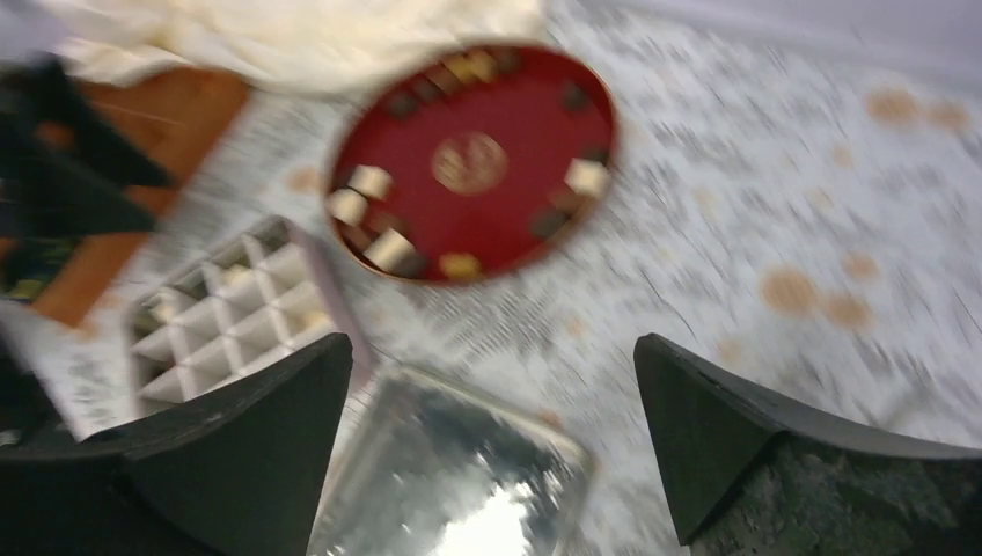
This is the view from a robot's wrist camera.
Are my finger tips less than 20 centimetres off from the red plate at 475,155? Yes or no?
no
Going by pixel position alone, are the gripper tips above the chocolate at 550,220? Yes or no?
No.
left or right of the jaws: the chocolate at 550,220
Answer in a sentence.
In the photo, the chocolate at 550,220 is found to the right of the gripper.
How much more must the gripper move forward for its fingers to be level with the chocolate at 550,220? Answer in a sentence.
The forward distance from the fingertips along the gripper's pointing direction to the chocolate at 550,220 is 0.237 metres.
